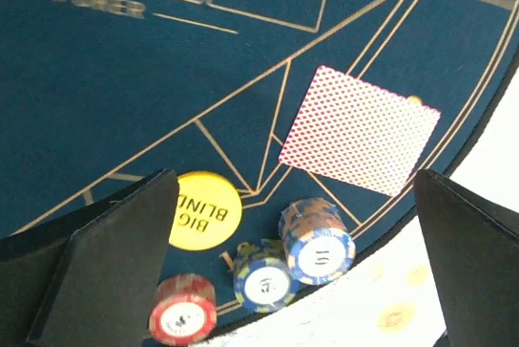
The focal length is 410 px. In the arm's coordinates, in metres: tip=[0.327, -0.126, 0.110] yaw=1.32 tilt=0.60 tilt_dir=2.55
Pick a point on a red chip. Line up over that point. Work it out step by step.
Red chip: at (182, 320)
Spot straight below the gripper: (265, 106)
Gap right in the picture ≈ -0.056 m
Gap up in the picture ≈ -0.130 m
Picture right, in the arm's axes = (cos(yaw), sin(yaw)) = (cos(1.32), sin(1.32)) = (0.248, 0.969)
Picture up, in the arm's axes = (-sin(yaw), cos(yaw)) = (-0.969, 0.248)
Move = gap right × picture right + gap up × picture up = -0.056 × (0.248, 0.969) + (-0.130) × (-0.969, 0.248) = (0.112, -0.087) m
New position = tip + move = (0.327, -0.126) + (0.112, -0.087) = (0.439, -0.213) m
Length of the move = √(0.112² + (-0.087)²) = 0.142 m
Already lined up (within 0.02 m)? 0.142 ≥ 0.02, so no
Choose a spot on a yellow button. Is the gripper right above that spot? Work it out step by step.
Yellow button: at (208, 207)
Spot straight below the gripper: (265, 106)
Gap right in the picture ≈ -0.036 m
Gap up in the picture ≈ -0.059 m
Picture right, in the arm's axes = (cos(yaw), sin(yaw)) = (cos(1.32), sin(1.32)) = (0.248, 0.969)
Picture up, in the arm's axes = (-sin(yaw), cos(yaw)) = (-0.969, 0.248)
Move = gap right × picture right + gap up × picture up = -0.036 × (0.248, 0.969) + (-0.059) × (-0.969, 0.248) = (0.048, -0.050) m
New position = tip + move = (0.327, -0.126) + (0.048, -0.050) = (0.375, -0.176) m
Length of the move = √(0.048² + (-0.050)²) = 0.069 m
Lined up (within 0.02 m)? 0.069 ≥ 0.02, so no
